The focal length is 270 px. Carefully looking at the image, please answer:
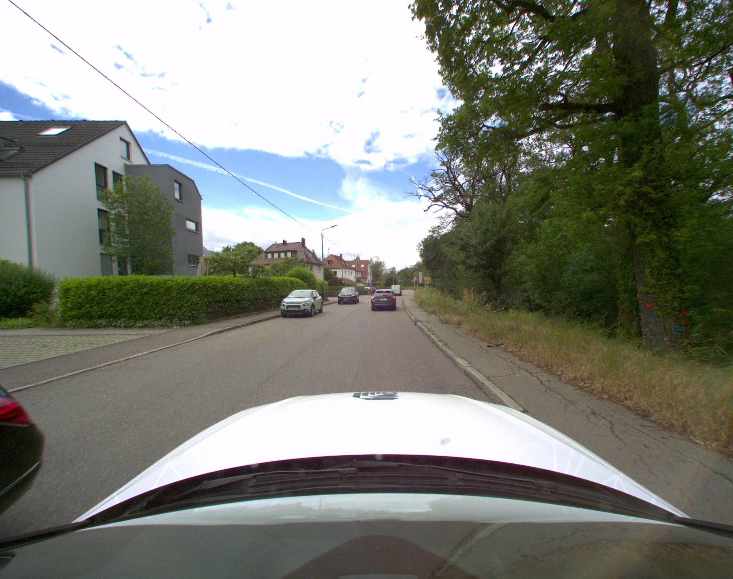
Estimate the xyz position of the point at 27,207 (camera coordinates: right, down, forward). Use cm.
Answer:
(-1794, -411, 1431)

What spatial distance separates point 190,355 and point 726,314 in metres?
12.4

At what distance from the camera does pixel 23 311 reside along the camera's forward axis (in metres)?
11.0

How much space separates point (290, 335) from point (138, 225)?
1571 cm

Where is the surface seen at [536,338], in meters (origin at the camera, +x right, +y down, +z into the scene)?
(3.35, 1.01, 5.59)

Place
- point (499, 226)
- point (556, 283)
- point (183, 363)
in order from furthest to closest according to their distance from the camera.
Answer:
point (556, 283) > point (499, 226) > point (183, 363)

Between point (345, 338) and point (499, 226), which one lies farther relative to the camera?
point (499, 226)

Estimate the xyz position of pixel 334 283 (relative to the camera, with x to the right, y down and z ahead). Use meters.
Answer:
(-7.51, -0.90, 56.14)

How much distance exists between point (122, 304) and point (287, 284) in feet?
35.5

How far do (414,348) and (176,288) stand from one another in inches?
354

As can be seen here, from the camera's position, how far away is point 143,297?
1005 centimetres

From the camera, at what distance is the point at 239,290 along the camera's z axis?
1383 centimetres

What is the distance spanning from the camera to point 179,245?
21193mm

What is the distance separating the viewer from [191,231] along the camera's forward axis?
22750 millimetres

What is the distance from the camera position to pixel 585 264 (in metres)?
12.3

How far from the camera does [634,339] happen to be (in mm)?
4943

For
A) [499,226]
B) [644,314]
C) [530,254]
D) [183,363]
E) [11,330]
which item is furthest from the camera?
[530,254]

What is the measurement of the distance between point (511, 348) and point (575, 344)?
129 cm

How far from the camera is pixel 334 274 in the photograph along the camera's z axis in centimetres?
6914

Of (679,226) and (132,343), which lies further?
(132,343)

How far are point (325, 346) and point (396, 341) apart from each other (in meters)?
2.08

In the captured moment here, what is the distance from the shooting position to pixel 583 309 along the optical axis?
1407cm

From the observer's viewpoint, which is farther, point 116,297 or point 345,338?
point 116,297
